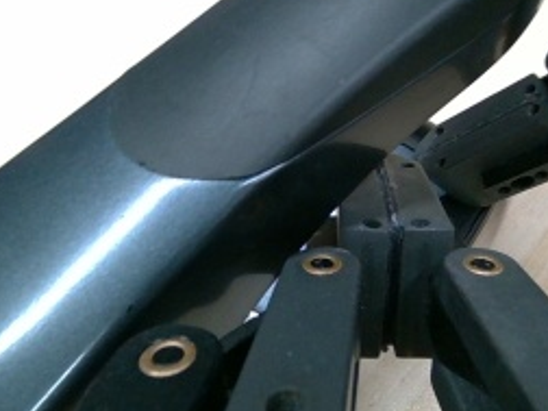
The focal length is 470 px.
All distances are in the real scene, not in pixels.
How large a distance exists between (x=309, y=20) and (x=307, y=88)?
1.1cm

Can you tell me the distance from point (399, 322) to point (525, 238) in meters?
0.087

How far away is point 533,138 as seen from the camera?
109mm

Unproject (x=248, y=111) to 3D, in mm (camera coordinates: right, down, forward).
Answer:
(-3, -12, 61)

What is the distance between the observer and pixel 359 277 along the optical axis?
7.0 centimetres

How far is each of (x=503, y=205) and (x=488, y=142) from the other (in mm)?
46

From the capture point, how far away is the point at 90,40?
0.223m

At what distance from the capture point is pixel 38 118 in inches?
7.81

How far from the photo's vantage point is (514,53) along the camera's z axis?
0.192m

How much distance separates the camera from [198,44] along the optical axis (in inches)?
2.61

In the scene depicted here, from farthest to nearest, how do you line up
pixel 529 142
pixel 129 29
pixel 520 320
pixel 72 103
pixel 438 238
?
1. pixel 129 29
2. pixel 72 103
3. pixel 529 142
4. pixel 438 238
5. pixel 520 320

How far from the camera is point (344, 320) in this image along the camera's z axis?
0.200 ft

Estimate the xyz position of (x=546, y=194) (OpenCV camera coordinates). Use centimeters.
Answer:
(9.5, -0.4, 15.3)

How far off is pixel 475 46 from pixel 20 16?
23.4 centimetres

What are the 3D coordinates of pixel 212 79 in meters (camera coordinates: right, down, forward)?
(-0.008, -0.017, 0.064)

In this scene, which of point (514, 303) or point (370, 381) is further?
point (370, 381)

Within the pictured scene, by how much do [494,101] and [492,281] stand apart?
0.236 feet

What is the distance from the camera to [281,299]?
0.066 meters

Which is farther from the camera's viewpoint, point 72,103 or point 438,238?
point 72,103

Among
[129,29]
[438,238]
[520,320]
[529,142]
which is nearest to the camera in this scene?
[520,320]

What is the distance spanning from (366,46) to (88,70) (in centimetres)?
17.8

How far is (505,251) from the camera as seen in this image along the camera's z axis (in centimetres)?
14.3
